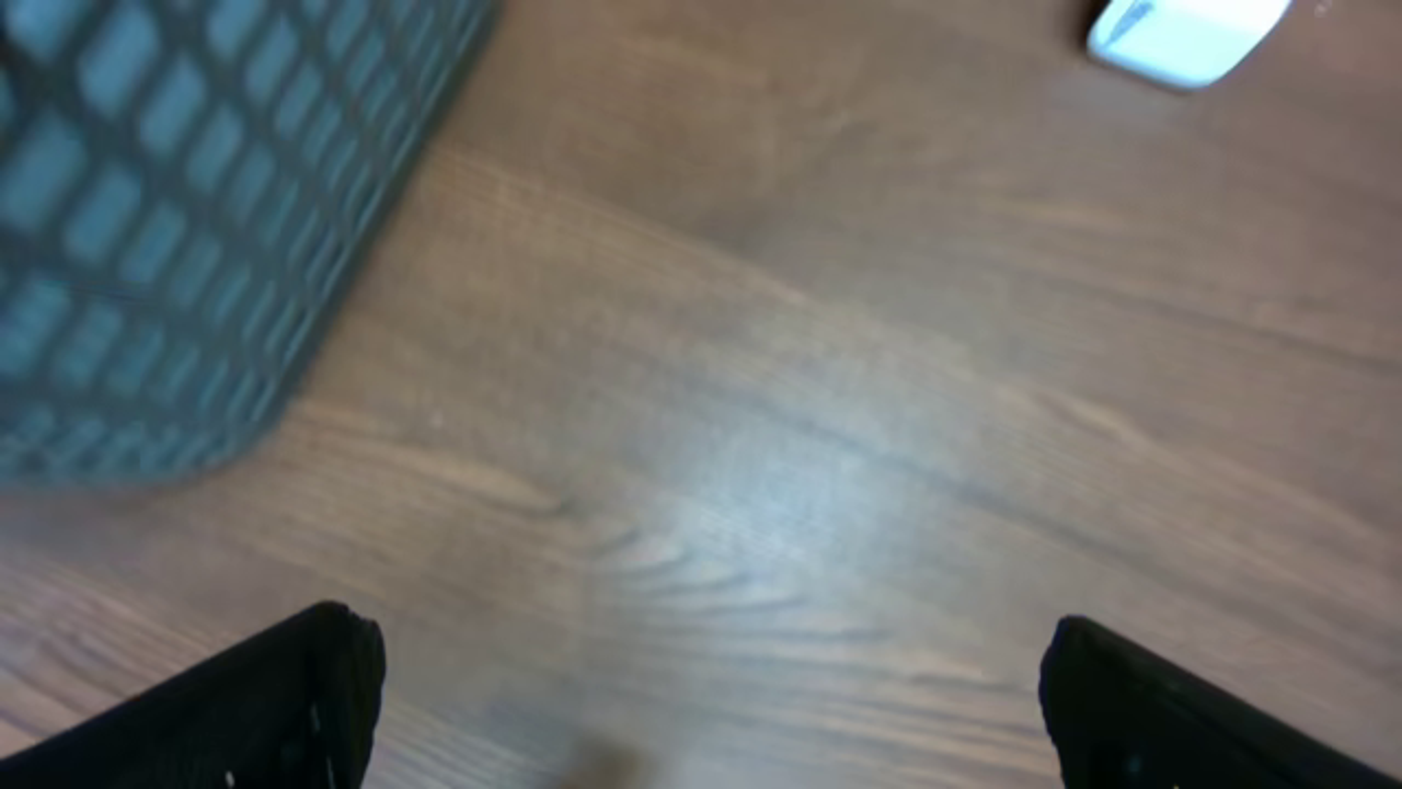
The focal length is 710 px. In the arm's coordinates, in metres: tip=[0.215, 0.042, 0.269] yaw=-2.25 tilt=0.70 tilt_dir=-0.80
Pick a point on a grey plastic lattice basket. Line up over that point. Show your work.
Grey plastic lattice basket: at (215, 121)
Spot straight below the gripper: (644, 590)
Error right in the picture ≈ -0.142 m
Error up in the picture ≈ 0.145 m
Picture right, in the arm's axes = (cos(yaw), sin(yaw)) = (cos(-2.25), sin(-2.25)) = (-0.628, -0.778)
Picture up, in the arm's axes = (-sin(yaw), cos(yaw)) = (0.778, -0.628)
Move = error right · picture right + error up · picture up = -0.142 · (-0.628, -0.778) + 0.145 · (0.778, -0.628) = (0.202, 0.019) m
Goal = tip + move = (0.215, 0.042) + (0.202, 0.019) = (0.417, 0.061) m
Length of the move = √(0.202² + 0.019²) = 0.203 m
Lined up already (within 0.02 m)? 0.203 ≥ 0.02, so no
